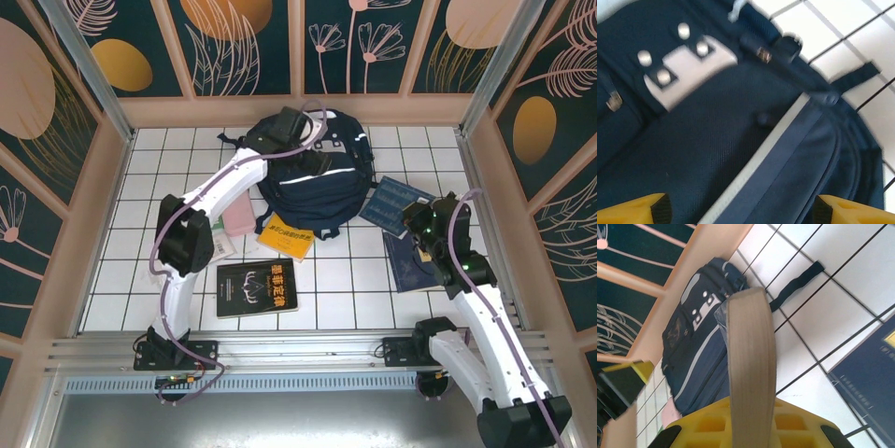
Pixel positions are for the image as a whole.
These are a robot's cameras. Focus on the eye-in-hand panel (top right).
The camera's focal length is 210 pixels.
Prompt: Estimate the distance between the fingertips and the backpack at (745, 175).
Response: 84 mm, roughly.

